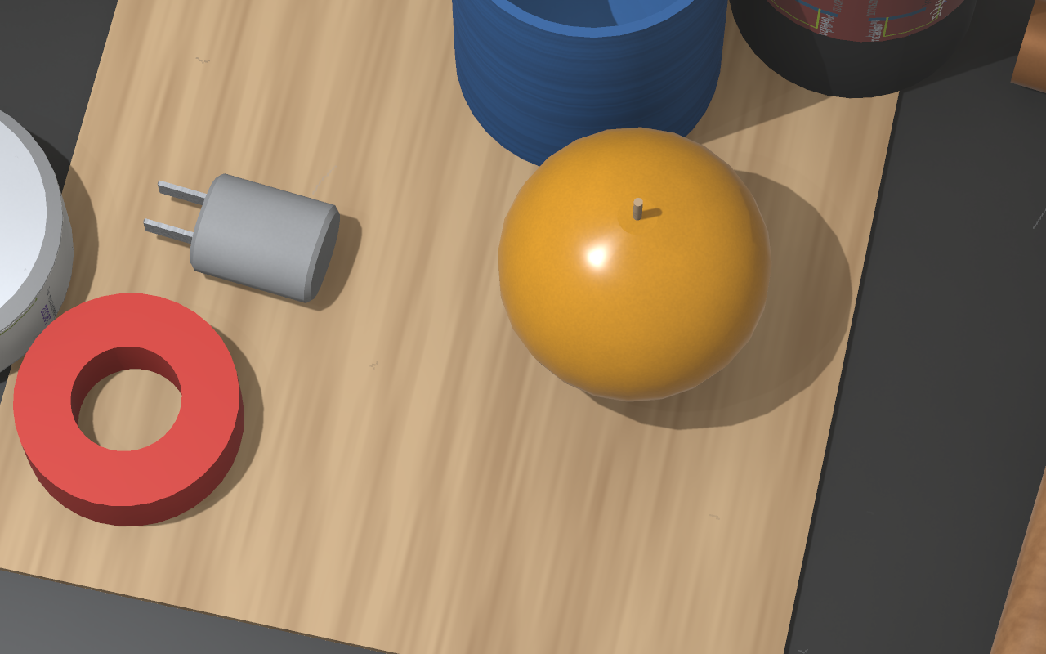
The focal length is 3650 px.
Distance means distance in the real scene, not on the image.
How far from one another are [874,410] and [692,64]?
0.115m

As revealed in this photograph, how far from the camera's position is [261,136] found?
110.0 centimetres

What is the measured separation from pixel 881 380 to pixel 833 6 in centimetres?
11.2

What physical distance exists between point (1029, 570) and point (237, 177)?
0.257 metres

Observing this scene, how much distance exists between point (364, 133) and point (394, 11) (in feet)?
0.137

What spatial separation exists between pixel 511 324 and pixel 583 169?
2.06 inches

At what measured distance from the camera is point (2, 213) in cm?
105.3

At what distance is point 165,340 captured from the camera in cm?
105.6

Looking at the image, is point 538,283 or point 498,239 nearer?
point 538,283

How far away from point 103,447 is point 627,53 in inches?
7.39

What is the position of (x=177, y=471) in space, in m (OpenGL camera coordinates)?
(-0.098, -0.041, -1.042)

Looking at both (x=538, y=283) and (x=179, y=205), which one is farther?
(x=179, y=205)

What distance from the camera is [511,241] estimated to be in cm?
103.0

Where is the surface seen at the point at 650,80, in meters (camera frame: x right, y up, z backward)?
(0.036, 0.070, -1.040)

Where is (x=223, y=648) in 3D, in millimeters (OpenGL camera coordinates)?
(-86, -92, -1046)

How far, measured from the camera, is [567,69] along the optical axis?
1025 millimetres

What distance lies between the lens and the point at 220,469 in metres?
1.052

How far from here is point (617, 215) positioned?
3.320 ft

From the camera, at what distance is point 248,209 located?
1.064m

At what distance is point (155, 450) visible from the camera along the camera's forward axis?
1.044m
